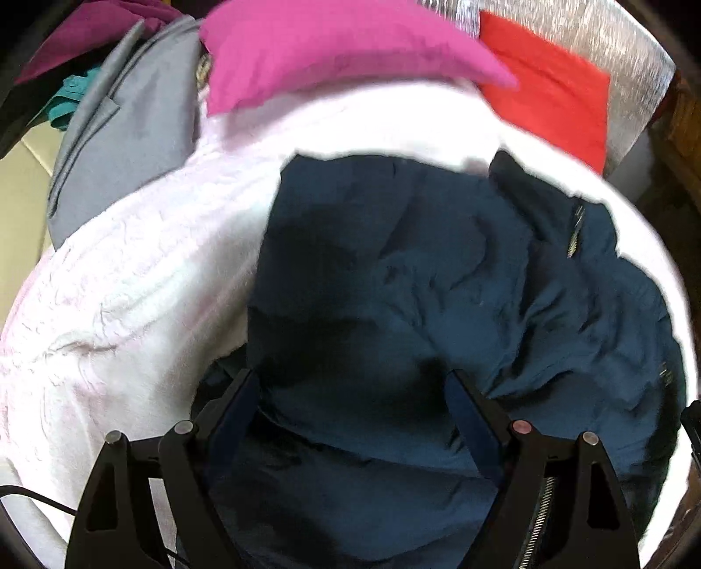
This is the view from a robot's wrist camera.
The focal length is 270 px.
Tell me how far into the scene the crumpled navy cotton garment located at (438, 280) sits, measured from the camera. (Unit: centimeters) 13.6 cm or so.
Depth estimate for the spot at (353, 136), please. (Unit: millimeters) Roughly 288 mm.
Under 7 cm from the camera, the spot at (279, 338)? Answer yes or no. no
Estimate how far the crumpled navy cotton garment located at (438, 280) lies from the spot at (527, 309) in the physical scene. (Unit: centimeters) Estimated: 5.7 cm.
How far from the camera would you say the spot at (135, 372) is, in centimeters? I'd say 13.7 cm.
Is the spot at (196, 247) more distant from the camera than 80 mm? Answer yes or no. yes
